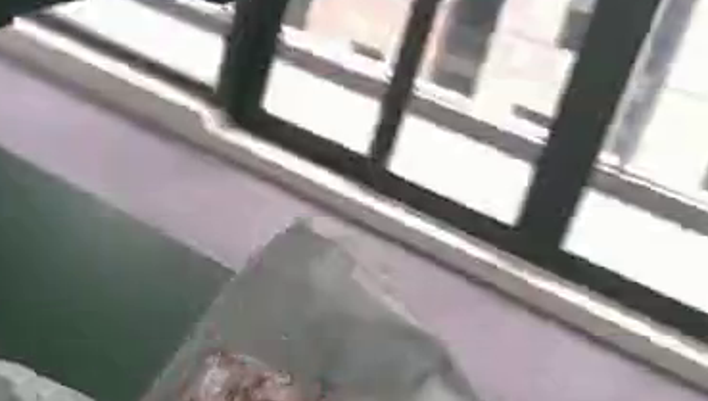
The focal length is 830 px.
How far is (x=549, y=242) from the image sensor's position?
7.341 feet

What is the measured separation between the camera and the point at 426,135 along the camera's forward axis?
2.258 m

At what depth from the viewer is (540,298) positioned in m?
2.127

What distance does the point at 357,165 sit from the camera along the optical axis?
230.0 centimetres

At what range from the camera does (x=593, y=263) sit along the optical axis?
2.208 meters

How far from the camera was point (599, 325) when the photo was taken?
2.088m

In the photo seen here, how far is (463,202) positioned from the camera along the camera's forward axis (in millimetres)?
2262

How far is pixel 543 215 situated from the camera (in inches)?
87.57
